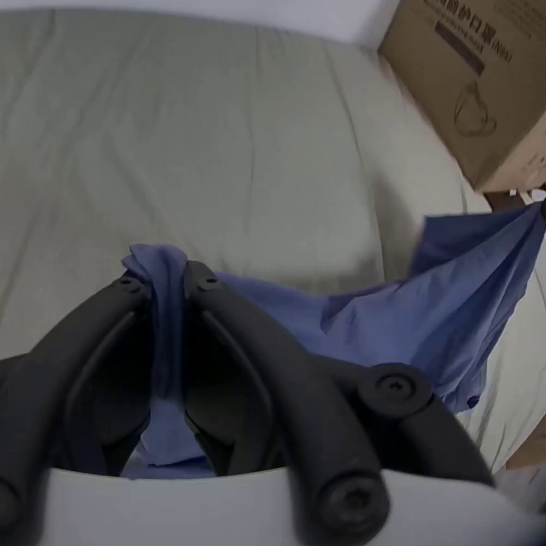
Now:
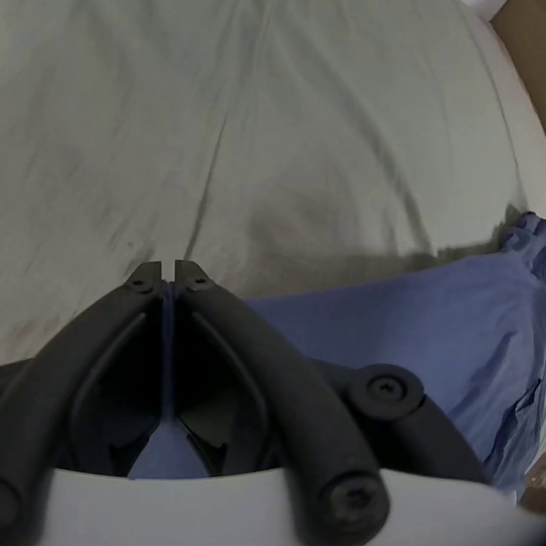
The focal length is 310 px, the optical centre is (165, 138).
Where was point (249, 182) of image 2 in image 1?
[46, 247]
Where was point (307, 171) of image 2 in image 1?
[88, 237]
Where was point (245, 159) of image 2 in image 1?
[45, 234]
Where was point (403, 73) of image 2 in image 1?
[208, 144]
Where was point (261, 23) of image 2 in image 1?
[79, 135]
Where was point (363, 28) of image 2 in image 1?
[176, 113]
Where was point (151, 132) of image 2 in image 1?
out of view
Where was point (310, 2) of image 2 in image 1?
[128, 105]
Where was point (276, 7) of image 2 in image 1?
[95, 118]
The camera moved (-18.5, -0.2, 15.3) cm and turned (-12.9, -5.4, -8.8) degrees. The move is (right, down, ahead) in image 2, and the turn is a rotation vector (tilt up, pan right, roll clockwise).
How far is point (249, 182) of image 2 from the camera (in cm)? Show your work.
In image 1: (46, 247)
Lens distortion: too large to triangulate
Depth by eye ≈ 22.2 cm
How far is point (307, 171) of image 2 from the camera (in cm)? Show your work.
In image 1: (88, 237)
Lens distortion: too large to triangulate
Depth by eye ≈ 23.2 cm
